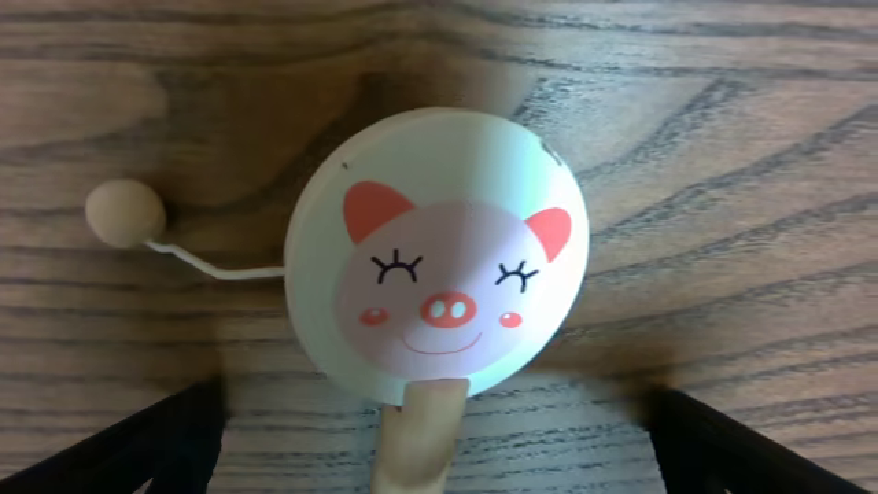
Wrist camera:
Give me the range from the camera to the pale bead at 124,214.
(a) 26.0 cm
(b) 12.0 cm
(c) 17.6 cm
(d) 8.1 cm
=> (d)
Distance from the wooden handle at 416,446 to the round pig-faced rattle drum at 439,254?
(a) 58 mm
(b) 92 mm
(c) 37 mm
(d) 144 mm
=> (c)
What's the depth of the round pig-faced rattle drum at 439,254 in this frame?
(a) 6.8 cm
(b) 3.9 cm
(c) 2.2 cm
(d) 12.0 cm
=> (a)
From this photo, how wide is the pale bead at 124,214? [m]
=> 0.013 m
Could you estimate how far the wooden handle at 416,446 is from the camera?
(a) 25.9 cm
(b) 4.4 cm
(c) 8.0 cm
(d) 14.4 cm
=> (c)
